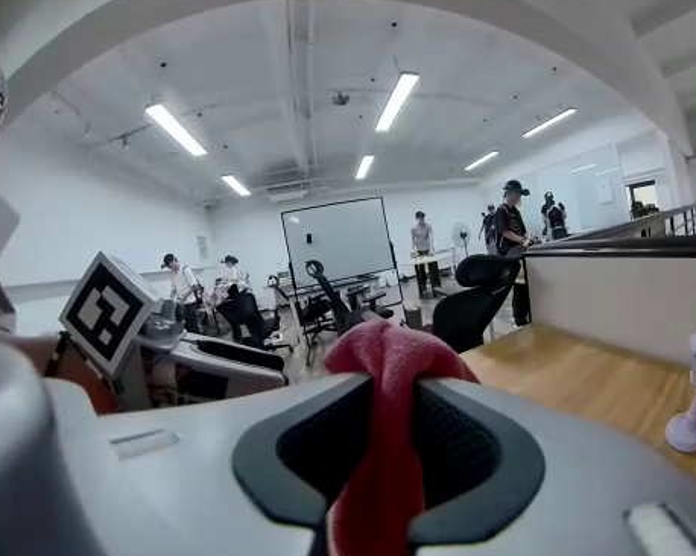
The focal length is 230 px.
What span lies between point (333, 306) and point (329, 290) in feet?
0.64

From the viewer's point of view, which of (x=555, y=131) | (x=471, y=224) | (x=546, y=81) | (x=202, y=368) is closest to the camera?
(x=202, y=368)

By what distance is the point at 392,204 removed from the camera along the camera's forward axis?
18.254 feet

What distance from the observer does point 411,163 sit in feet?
17.85

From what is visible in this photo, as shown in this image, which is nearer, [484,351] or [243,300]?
[484,351]

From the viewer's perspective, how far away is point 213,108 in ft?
8.92

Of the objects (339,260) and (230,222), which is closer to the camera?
(339,260)

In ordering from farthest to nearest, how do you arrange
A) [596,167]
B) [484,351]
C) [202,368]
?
[596,167]
[484,351]
[202,368]

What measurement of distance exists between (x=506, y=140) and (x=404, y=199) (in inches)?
130.31

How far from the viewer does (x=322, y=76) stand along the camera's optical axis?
264.6 centimetres

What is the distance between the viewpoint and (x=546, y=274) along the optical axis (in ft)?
1.81

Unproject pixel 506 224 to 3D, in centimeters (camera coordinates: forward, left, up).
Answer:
(189.0, -155.9, 53.6)

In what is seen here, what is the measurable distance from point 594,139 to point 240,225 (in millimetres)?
8424

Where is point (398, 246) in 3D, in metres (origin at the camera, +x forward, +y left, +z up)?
(5.649, -1.269, 0.790)

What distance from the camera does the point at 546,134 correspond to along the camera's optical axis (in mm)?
3468

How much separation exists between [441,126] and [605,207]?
4.00 m

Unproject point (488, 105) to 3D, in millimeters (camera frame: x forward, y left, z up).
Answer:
(3359, -2690, 3537)

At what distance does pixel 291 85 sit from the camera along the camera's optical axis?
8.296 ft

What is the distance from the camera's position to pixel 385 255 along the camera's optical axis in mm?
2751

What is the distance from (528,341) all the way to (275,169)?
5.83 m

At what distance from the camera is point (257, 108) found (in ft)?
9.81

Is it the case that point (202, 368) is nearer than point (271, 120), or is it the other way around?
point (202, 368)

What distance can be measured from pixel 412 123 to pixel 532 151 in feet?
10.59
